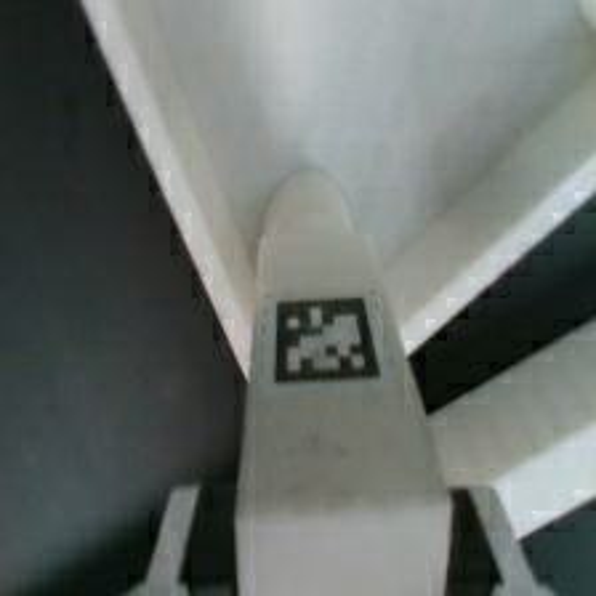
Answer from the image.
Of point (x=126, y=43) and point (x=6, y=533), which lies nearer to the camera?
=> point (x=126, y=43)
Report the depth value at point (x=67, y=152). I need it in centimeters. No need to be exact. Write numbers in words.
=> fourteen centimetres
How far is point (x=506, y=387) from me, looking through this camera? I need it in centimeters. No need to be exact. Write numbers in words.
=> seventeen centimetres
